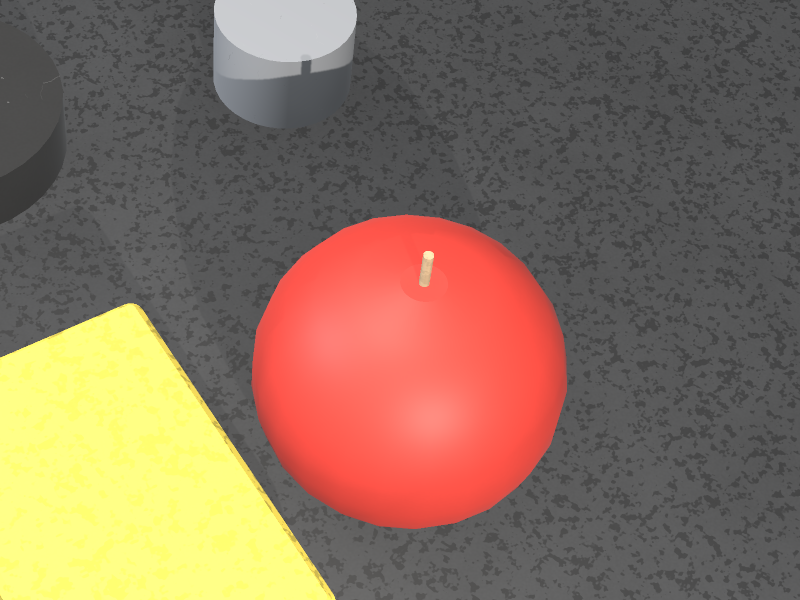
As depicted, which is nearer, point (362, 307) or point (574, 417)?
point (362, 307)

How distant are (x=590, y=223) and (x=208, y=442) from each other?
0.492 feet

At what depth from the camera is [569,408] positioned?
0.473m

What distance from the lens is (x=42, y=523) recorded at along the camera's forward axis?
402mm

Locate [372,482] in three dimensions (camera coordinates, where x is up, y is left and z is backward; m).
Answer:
(-0.042, 0.006, -0.403)

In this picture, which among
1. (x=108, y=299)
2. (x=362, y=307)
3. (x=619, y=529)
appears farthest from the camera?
(x=108, y=299)

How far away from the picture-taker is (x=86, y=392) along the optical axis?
0.424 metres

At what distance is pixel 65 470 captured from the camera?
16.17 inches

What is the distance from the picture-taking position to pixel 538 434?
412 millimetres

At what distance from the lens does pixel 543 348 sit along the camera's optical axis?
0.410 metres

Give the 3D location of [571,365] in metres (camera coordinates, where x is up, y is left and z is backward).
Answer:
(-0.018, -0.047, -0.481)

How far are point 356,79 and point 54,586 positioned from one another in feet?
0.684

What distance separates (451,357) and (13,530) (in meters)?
0.108

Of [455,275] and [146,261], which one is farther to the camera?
[146,261]

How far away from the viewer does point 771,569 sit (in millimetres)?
448

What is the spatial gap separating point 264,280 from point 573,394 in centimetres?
9.2

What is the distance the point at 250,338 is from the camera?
1.565 feet
